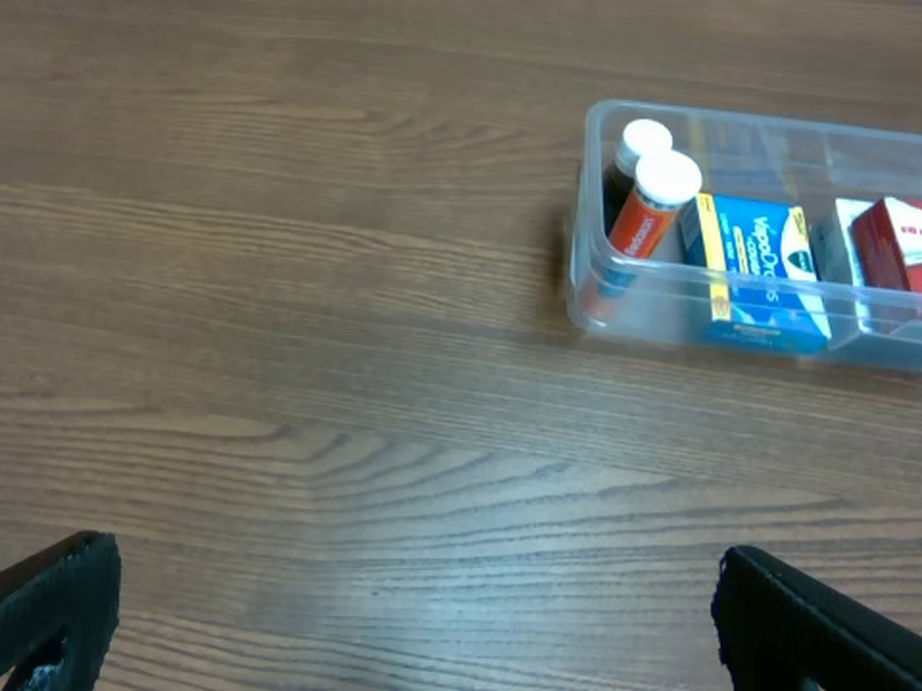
### Which way, and how far, should the hand shift sideways to be centered on the blue box at (744, 233) in cm? Positive means right.
+23.4

### What's the approach distance from the fingertips to the blue box at (744, 233) in cm?
36.2

